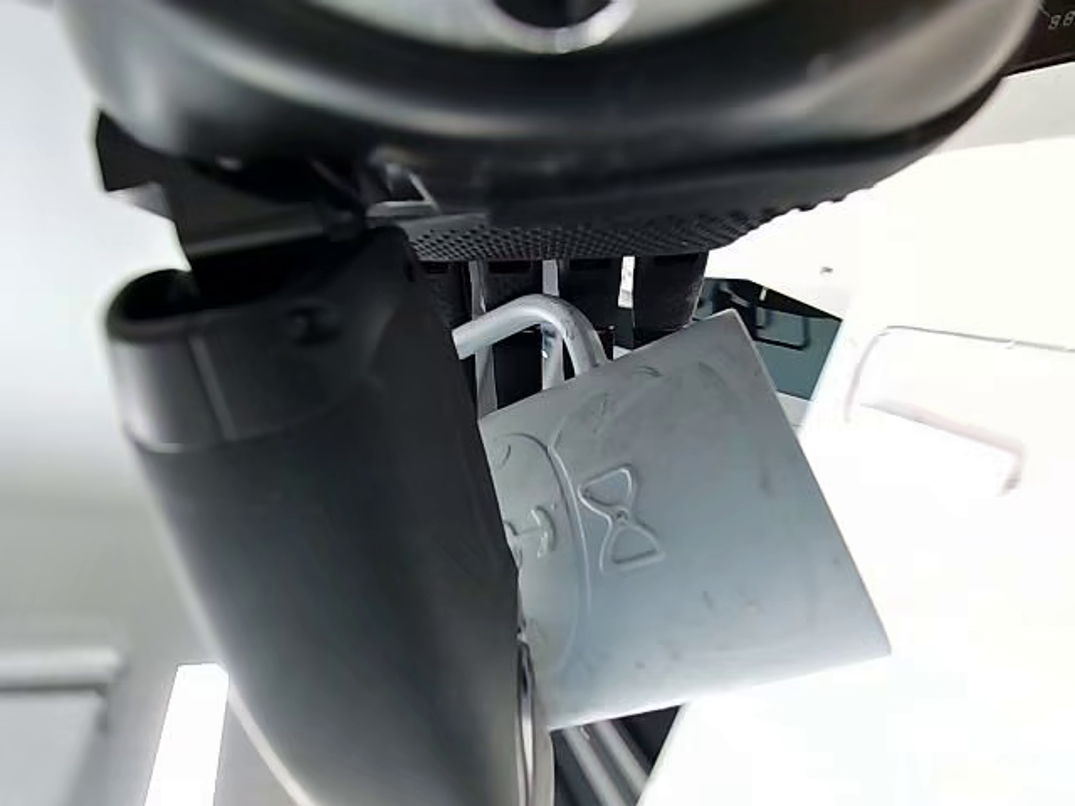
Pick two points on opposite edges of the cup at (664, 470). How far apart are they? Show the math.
True size ≈ 6.1 cm
Edges: (636, 354), (717, 686)
Apparent size = √((717 - 636)² + (686 - 354)²) = 342 px
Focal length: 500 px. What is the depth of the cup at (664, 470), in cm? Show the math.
Depth = focal length × true size / apparent size = 500 × 6.1 / 342 = 8.9 cm
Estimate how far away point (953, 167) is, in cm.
31.6
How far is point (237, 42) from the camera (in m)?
0.041
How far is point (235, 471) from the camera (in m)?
0.045
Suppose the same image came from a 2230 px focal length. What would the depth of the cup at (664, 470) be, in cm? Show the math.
Depth = focal length × true size / apparent size = 2230 × 6.1 / 342 = 39.8 cm
